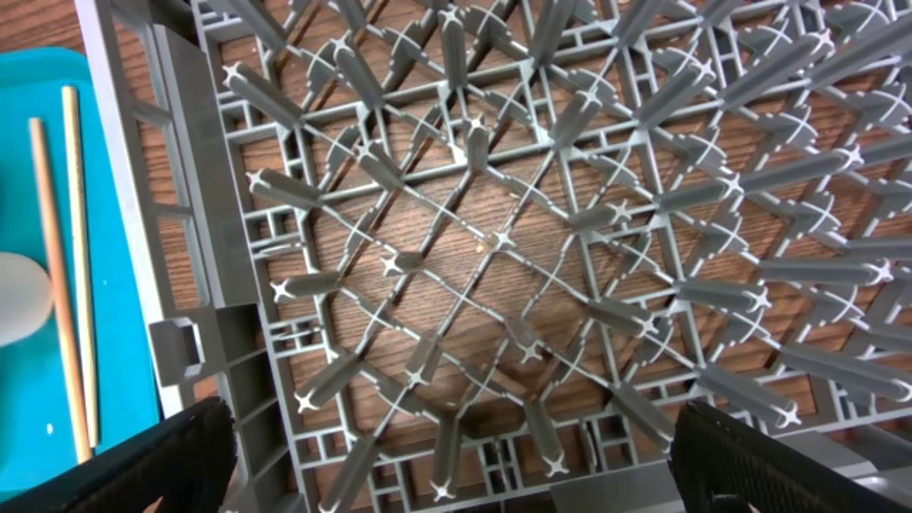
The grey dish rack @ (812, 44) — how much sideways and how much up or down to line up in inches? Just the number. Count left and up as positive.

-6.3, +2.8

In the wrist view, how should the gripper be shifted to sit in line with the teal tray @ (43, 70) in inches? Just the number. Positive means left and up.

+11.0, +2.2

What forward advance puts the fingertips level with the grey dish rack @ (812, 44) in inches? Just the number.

6.1

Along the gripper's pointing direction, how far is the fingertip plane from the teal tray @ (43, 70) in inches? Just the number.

10.2

